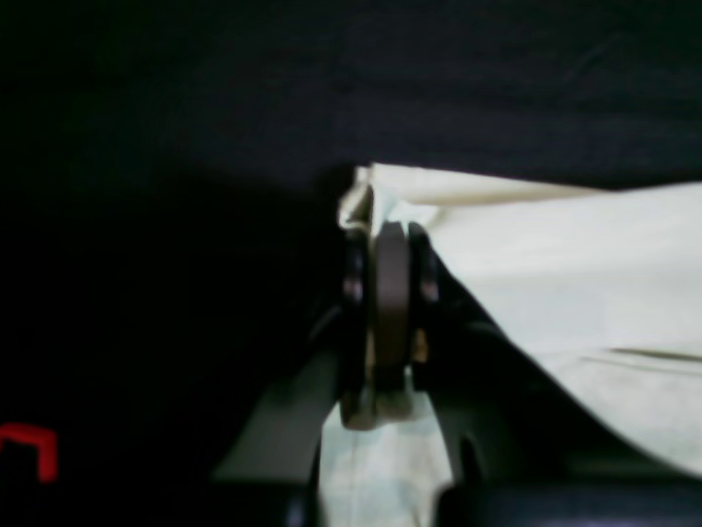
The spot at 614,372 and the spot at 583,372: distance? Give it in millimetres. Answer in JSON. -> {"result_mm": 12}
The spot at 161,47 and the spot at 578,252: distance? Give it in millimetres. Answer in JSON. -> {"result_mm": 186}
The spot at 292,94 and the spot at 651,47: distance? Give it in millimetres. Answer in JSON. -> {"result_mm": 136}
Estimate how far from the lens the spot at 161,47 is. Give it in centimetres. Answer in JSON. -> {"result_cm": 17.1}
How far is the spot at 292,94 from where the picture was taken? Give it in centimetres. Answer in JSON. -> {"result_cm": 16.4}
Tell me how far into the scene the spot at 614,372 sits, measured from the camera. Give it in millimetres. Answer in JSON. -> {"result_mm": 149}
